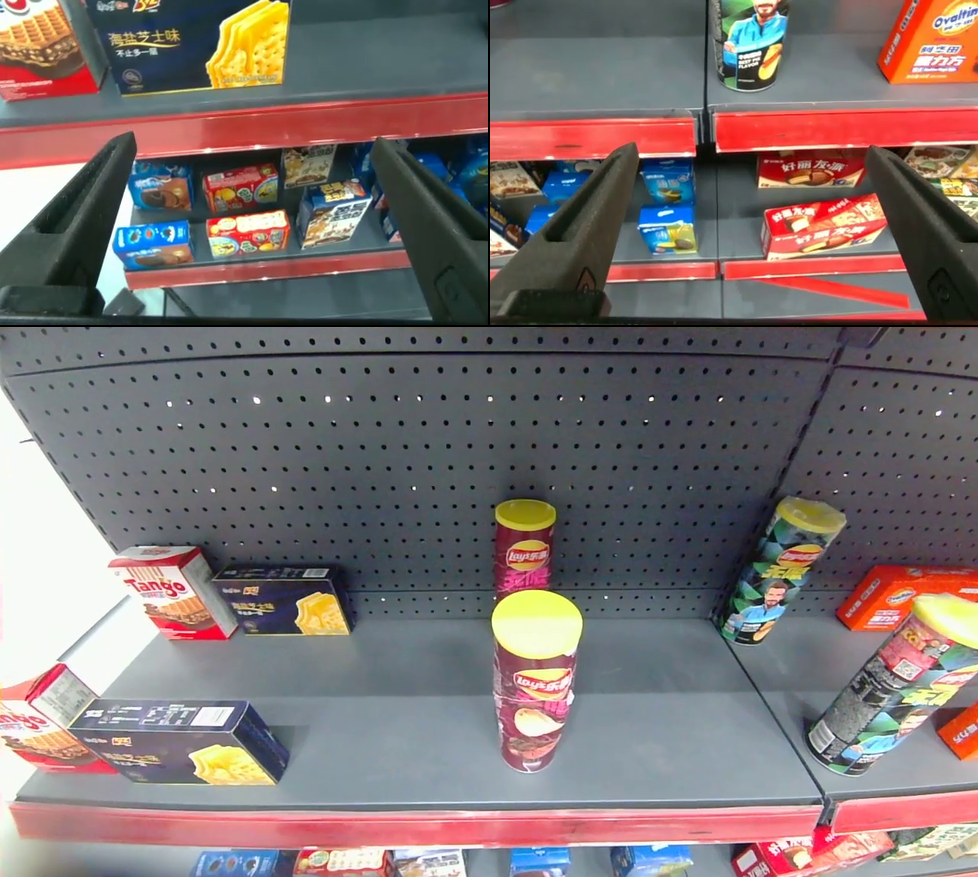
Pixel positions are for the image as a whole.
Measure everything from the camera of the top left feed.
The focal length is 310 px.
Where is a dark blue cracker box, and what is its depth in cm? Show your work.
Location: (193, 39)
Edges: (102, 43), (285, 43)
Size in pixels = 285 - 102 = 183 px
Real size: about 15.6 cm
Depth = focal length * real size / size in pixels = 310 * 15.6 / 183 = 26.4 cm
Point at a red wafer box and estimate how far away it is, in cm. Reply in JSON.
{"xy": [25, 39], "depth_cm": 26.3}
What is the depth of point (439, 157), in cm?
65.9
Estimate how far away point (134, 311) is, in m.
0.994
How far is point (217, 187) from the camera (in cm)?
63.3
